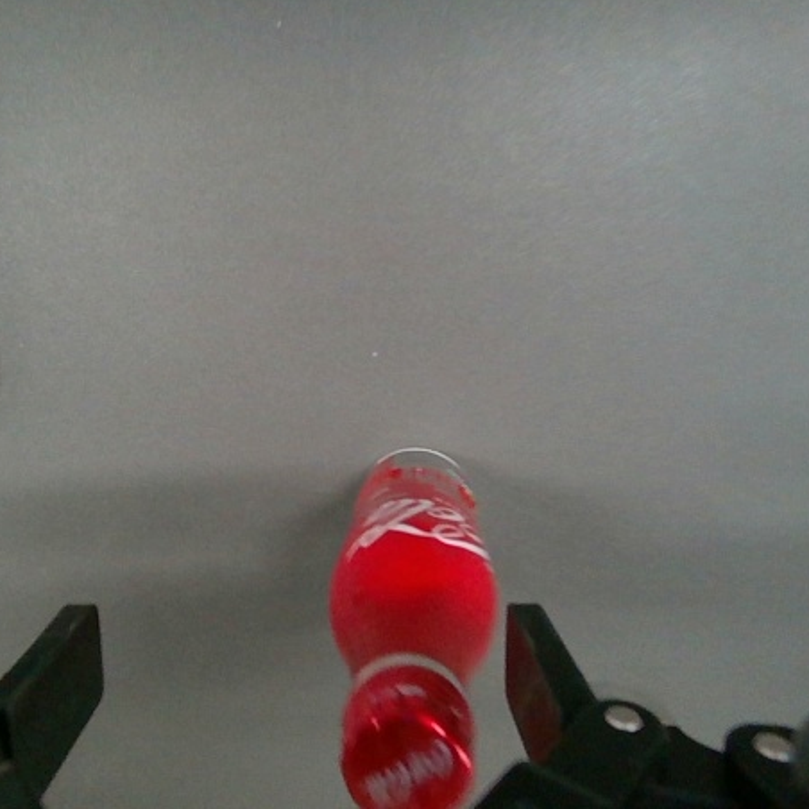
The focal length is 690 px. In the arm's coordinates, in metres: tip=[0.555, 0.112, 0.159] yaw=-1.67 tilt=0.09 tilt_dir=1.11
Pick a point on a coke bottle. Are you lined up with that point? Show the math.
Coke bottle: pixel (412, 580)
Where the gripper would land: (350, 465)
Error right in the image ≈ 0.026 m
Error up in the image ≈ -0.003 m
Image right, in the arm's axes = (cos(yaw), sin(yaw)) = (cos(-1.67), sin(-1.67)) = (-0.099, -0.995)
Image up, in the arm's axes = (-sin(yaw), cos(yaw)) = (0.995, -0.099)
Move = error right × image right + error up × image up = 0.026 × (-0.099, -0.995) + (-0.003) × (0.995, -0.099) = (-0.006, -0.026) m
Goal = tip + move = (0.555, 0.112) + (-0.006, -0.026) = (0.549, 0.086) m
Length of the move = √((-0.006)² + (-0.026)²) = 0.027 m
Lined up (within 0.02 m)? 0.027 ≥ 0.02, so no
